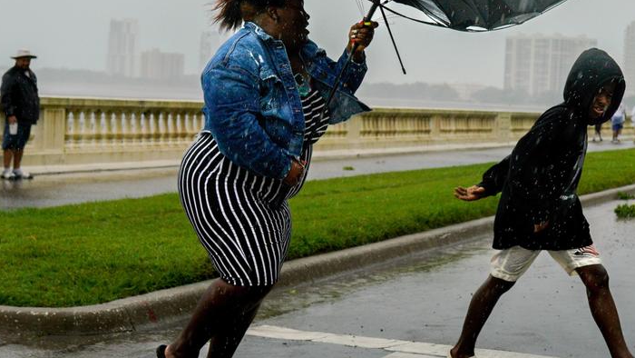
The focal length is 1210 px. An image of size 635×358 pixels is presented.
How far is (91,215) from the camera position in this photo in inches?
499

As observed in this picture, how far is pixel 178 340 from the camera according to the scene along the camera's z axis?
5644mm

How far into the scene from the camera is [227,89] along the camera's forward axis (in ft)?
16.6

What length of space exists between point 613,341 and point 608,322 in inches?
3.9

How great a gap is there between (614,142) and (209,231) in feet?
141

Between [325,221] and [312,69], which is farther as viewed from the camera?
[325,221]

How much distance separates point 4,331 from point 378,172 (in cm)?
1590

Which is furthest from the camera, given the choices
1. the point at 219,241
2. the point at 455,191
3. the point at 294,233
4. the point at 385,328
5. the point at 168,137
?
the point at 168,137

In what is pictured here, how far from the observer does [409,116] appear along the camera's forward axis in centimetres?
3389

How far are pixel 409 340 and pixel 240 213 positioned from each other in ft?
7.88

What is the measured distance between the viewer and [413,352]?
6905 millimetres

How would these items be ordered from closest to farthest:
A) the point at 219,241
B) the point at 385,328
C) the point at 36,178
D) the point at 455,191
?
the point at 219,241 < the point at 455,191 < the point at 385,328 < the point at 36,178

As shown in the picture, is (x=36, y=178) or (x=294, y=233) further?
(x=36, y=178)

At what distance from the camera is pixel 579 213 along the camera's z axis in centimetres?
612

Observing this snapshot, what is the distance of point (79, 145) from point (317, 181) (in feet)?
15.4

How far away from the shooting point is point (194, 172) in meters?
5.25

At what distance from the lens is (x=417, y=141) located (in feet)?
111

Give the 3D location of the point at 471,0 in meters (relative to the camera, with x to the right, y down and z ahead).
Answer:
(0.71, -0.82, 5.60)

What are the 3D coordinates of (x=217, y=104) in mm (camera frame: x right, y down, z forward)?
(-422, -311, 5070)

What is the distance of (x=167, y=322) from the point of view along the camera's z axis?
7.72m

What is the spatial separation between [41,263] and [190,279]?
125 cm

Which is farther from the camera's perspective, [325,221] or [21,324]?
[325,221]

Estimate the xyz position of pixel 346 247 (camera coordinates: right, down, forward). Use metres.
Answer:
(0.25, 0.61, 10.82)
